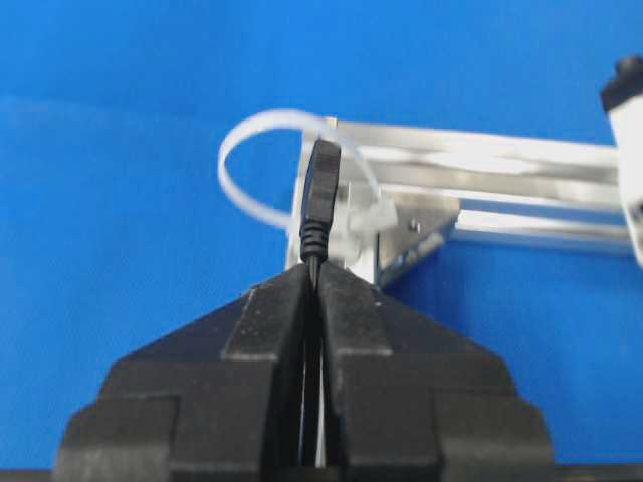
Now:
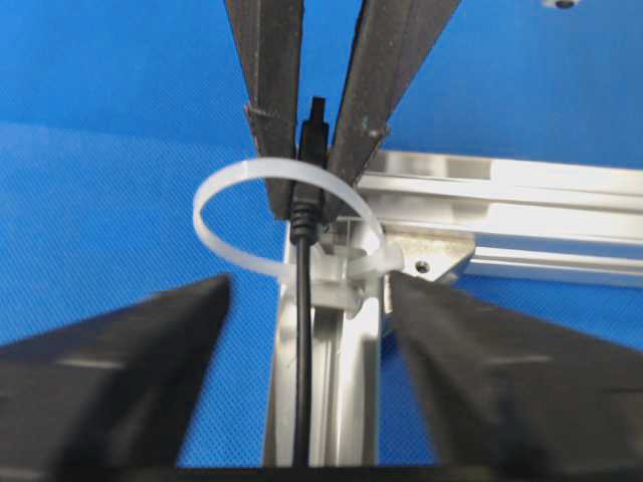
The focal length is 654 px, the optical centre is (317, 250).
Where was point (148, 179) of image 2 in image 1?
[164, 151]
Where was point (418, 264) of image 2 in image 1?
[410, 225]
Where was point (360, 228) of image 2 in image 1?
[359, 189]
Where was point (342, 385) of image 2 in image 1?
hidden
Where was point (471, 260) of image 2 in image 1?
[456, 223]
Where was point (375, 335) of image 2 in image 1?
[371, 280]
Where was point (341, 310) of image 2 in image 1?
[341, 258]
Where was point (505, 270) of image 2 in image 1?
[482, 234]
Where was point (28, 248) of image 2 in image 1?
[57, 209]
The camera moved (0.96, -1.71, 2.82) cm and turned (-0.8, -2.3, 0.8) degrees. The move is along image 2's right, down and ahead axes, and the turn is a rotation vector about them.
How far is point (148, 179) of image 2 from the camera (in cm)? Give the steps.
In image 1: (164, 151)
Lens distortion: small
With the camera's turn undone = (164, 151) rotated by (0.8, 2.3, -0.8) degrees = (190, 144)
Disparity in x = 190 - 148 = 42 px
Pixels from centre = 190 - 317 = -127 px
Depth = (focal length * move right - pixels from centre * move ahead) / disparity = (654 * 0.96 - (-127) * 2.82) / 42 = (627.84 - (-358.14)) / 42 = 985.98 / 42 = 23.5 cm
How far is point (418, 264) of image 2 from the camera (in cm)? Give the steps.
In image 1: (410, 225)
Lens distortion: small
With the camera's turn undone = (410, 225) rotated by (0.8, 2.3, -0.8) degrees = (437, 214)
Disparity in y = 214 - 264 = -50 px
Pixels from centre = 214 - 250 = -36 px
Depth = (focal length * move down - pixels from centre * move ahead) / disparity = (654 * (-1.71) - (-36) * 2.82) / (-50) = (-1118.34 - (-101.52)) / (-50) = -1016.82 / (-50) = 20.3 cm
